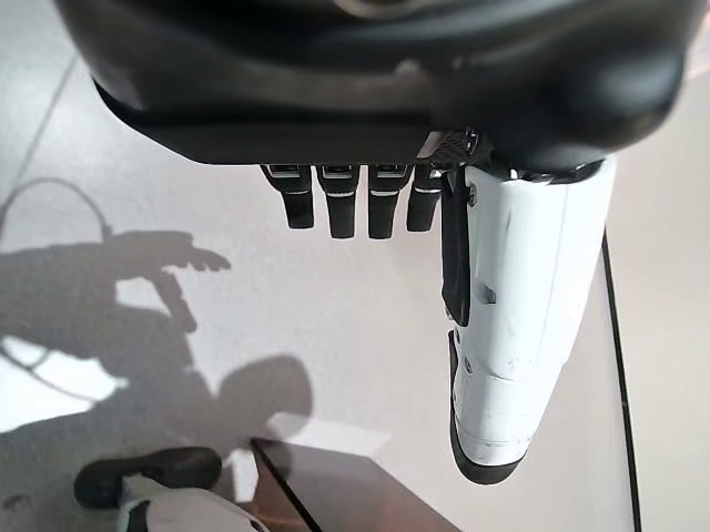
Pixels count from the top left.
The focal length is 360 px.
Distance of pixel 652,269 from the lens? 49.6 inches
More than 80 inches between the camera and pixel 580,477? no
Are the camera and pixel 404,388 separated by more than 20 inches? yes
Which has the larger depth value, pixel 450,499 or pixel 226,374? pixel 450,499
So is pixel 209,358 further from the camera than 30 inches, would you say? no
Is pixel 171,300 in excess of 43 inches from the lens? no
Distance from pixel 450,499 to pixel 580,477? 24.8 inches
